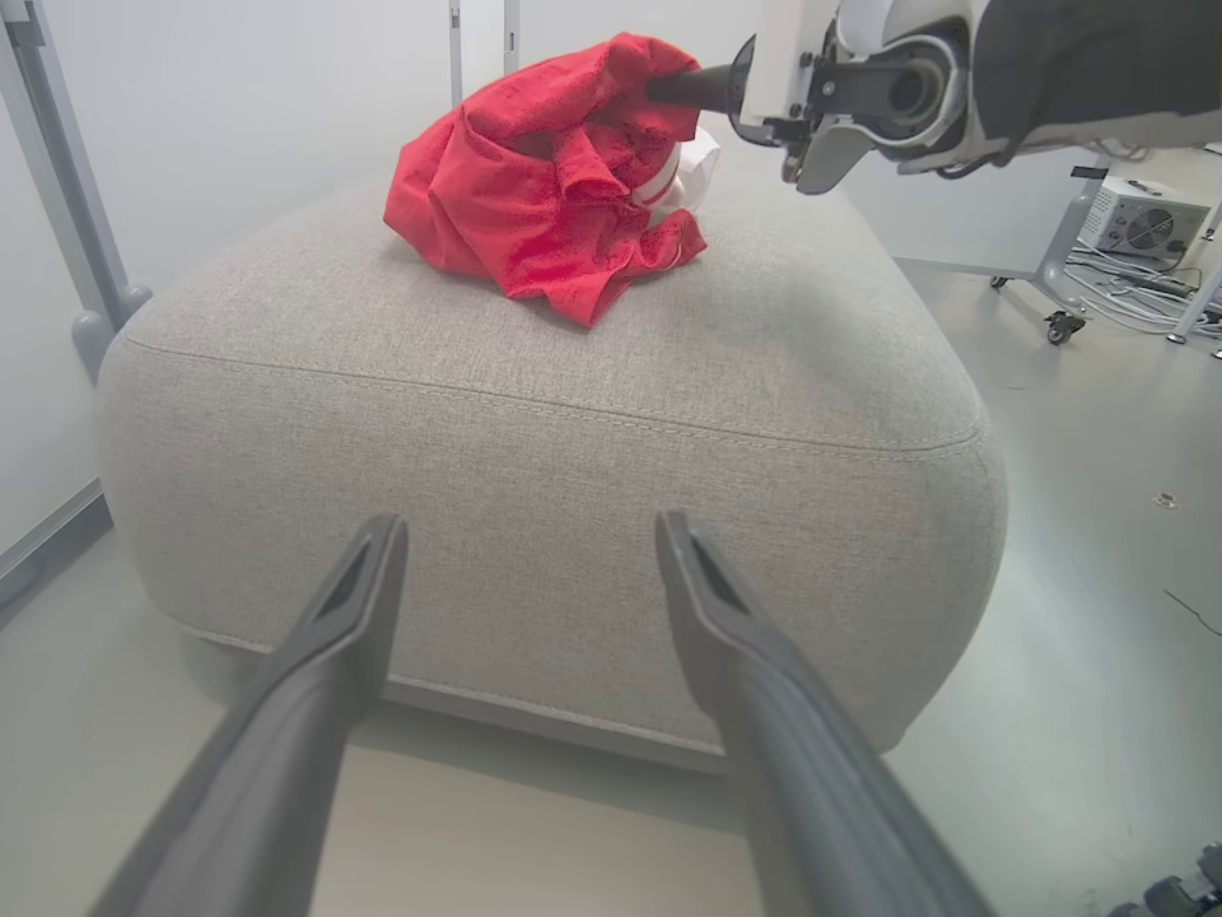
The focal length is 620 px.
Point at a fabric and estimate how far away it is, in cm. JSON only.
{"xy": [759, 403], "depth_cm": 31.1}
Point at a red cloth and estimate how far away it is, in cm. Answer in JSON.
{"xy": [509, 208], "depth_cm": 33.0}
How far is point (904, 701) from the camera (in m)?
0.36
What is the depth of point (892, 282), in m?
0.42
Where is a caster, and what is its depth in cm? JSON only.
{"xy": [1064, 322], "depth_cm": 120.6}
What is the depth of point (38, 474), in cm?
60.7
